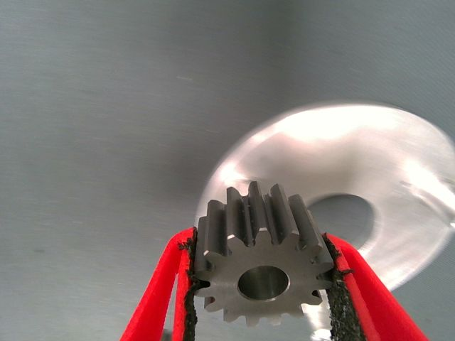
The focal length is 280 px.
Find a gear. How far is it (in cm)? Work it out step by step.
Location: (264, 259)
Opposite edges: (196, 248), (332, 261)
Span in the image = √((332 - 196)² + (261 - 248)²) = 137 px
Physical span ≈ 4.0 cm
Distance from the camera = focal length · physical span / span in the image = 280 · 4.0 / 137 = 8.2 cm
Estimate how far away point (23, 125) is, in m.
0.115
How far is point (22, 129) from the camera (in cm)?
11.6
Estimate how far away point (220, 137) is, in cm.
12.4
